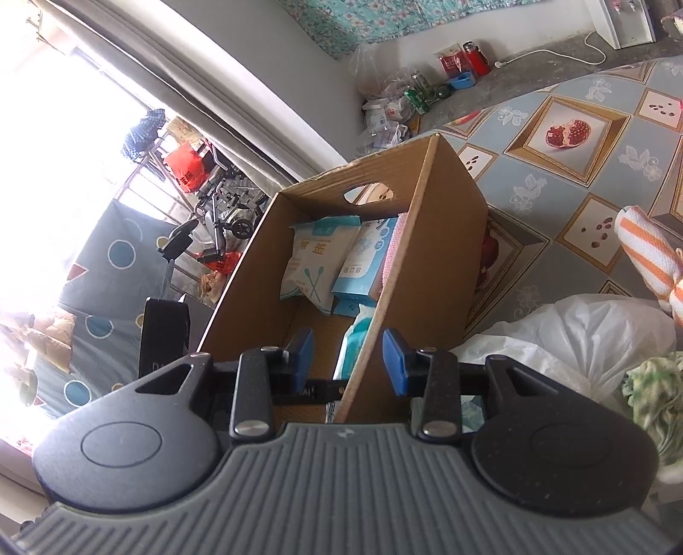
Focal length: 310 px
Of the white plastic bag at 576,337 and the patterned tablecloth at 567,179, the more remote from the camera is the patterned tablecloth.
From where the picture was taken, the spot at pixel 196,376 is about 7.4 centimetres away.
In the real scene, the spot at pixel 122,176 and the patterned tablecloth at 567,179 are separated by 282.3 centimetres, point to point.
As for the spot at pixel 141,31 and the spot at pixel 122,176, the farther away is the spot at pixel 122,176.
The direct distance between the spot at pixel 252,18 and the white plastic bag at 576,337 works out to 189.2 centimetres.
Looking through the camera, the spot at pixel 277,104 is about 146.3 centimetres away.
Measured in 3D, the distance from the spot at pixel 141,31 to the spot at pixel 503,27 is 190.0 centimetres.
From where the picture was taken, the spot at pixel 503,27 is about 119.7 centimetres away.
